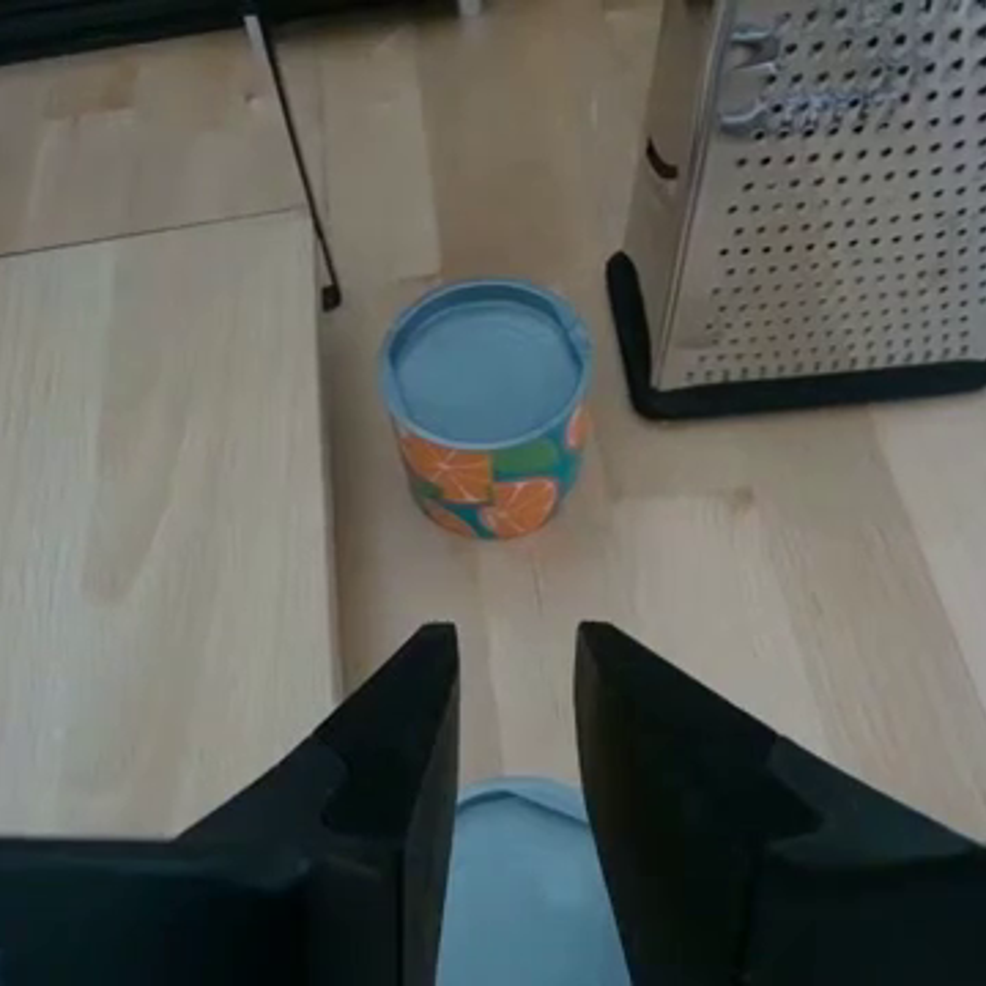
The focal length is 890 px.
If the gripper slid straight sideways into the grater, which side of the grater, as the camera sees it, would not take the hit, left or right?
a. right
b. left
a.
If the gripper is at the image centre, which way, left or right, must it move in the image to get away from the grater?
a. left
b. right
a.
